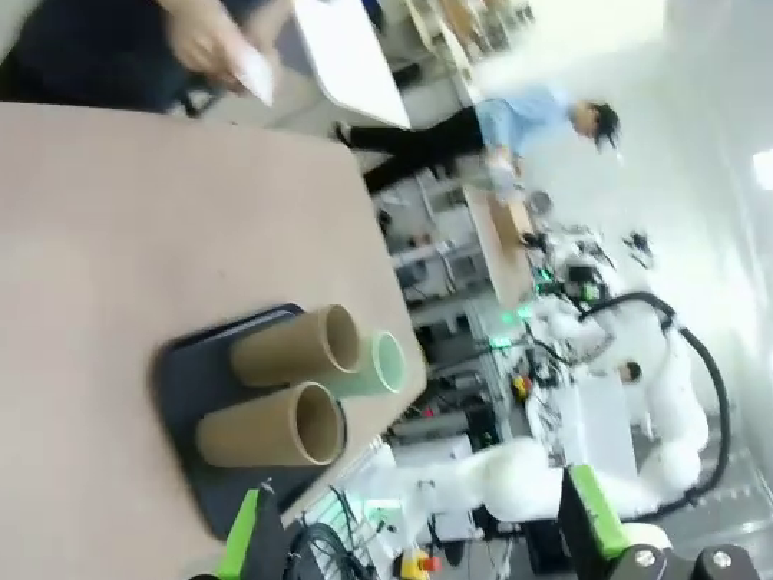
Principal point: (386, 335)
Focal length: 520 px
Give me the signed offset of the tan cup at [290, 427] from the camera along each of the axes x right, y down, z forward, in m. Answer: (-0.091, 0.093, 0.495)
